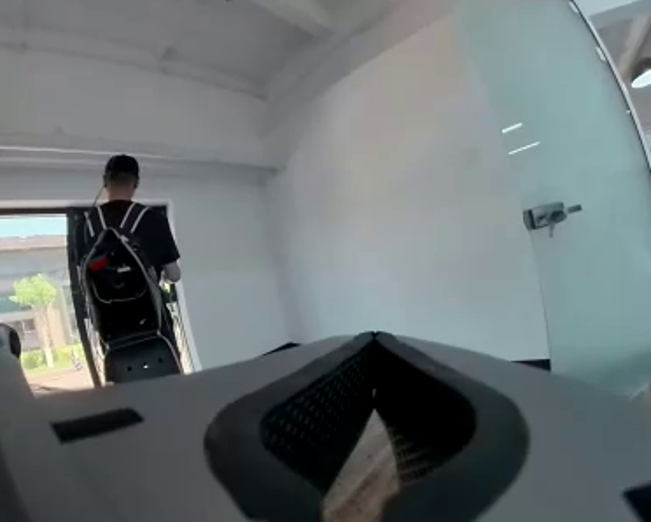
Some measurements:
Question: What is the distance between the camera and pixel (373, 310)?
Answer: That's 2.15 m.

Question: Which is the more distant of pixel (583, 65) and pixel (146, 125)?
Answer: It would be pixel (146, 125).

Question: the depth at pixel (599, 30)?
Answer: Looks like 0.66 m.

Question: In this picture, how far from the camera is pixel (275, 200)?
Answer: 2.84 m, roughly.

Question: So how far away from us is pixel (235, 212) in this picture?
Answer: Roughly 2.80 m.

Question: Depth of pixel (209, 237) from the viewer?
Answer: Close to 2.62 m.

